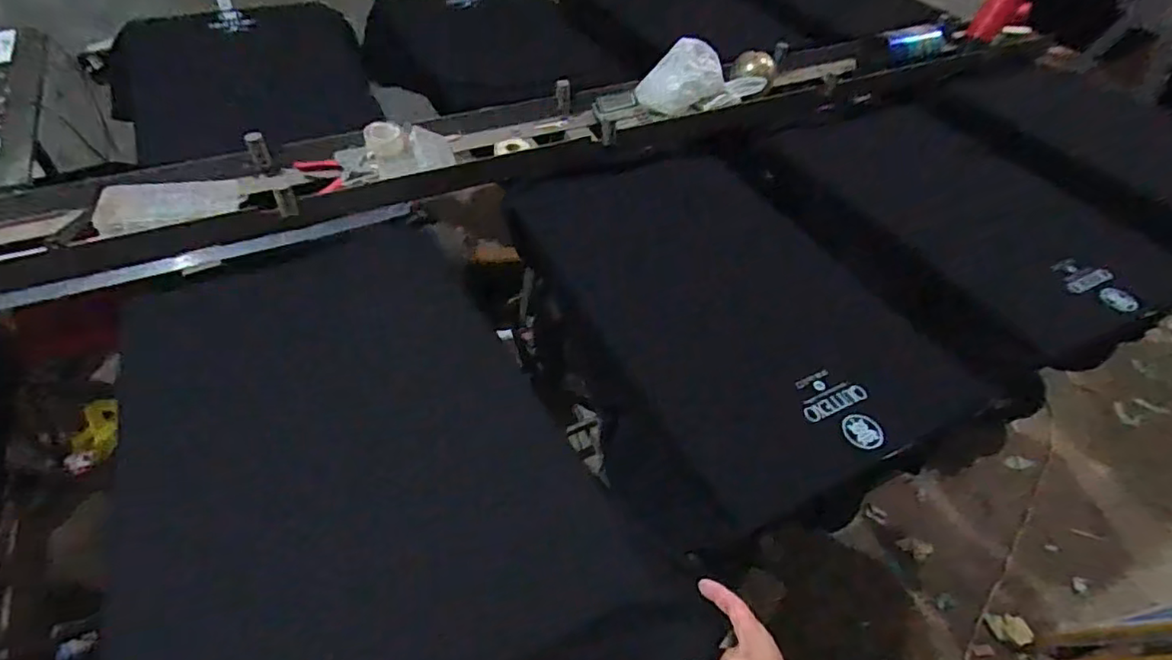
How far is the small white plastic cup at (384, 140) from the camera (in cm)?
100.3
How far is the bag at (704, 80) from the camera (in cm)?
116.3
